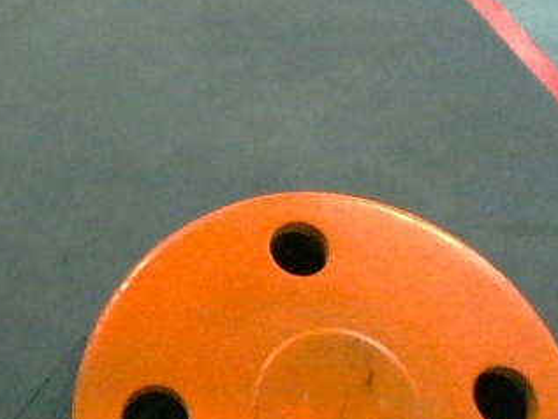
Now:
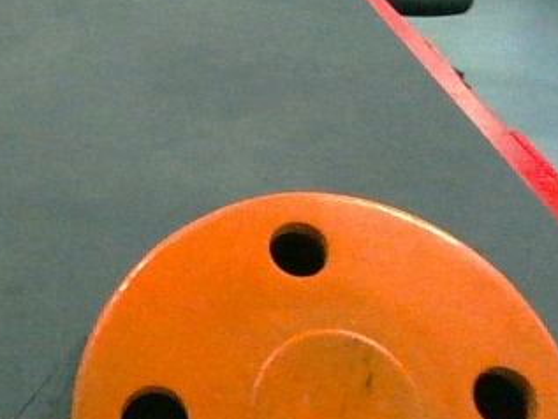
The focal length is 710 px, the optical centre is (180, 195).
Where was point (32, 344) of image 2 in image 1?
[88, 316]
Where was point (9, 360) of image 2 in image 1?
[65, 332]
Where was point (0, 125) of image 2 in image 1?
[50, 84]
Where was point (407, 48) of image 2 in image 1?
[474, 10]
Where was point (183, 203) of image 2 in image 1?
[242, 171]
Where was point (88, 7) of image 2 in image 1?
out of view
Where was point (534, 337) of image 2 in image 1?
on the gripper
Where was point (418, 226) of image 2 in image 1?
on the gripper
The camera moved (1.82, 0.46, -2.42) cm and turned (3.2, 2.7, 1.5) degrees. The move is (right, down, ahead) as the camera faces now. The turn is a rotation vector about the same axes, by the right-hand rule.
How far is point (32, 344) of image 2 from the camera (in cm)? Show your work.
In image 1: (88, 316)
Lens distortion: small
Without the rotation = (88, 316) rotated by (-3.2, -2.7, -1.5) degrees = (56, 361)
Shift in x = 56 - 32 = 24 px
Pixels from centre = 56 - 180 = -124 px
Depth = (focal length × move right - pixels from centre × move ahead) / shift = (710 × 1.82 - (-124) × (-2.42)) / 24 = (1292.2 - 300.08) / 24 = 992.12 / 24 = 41.3 cm
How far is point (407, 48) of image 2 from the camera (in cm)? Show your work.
In image 1: (474, 10)
Lens distortion: small
Without the rotation = (474, 10) rotated by (-3.2, -2.7, -1.5) degrees = (428, 48)
Shift in x = 428 - 407 = 21 px
Pixels from centre = 428 - 180 = 248 px
Depth = (focal length × move right - pixels from centre × move ahead) / shift = (710 × 1.82 - 248 × (-2.42)) / 21 = (1292.2 - (-600.16)) / 21 = 1892.36 / 21 = 90.1 cm
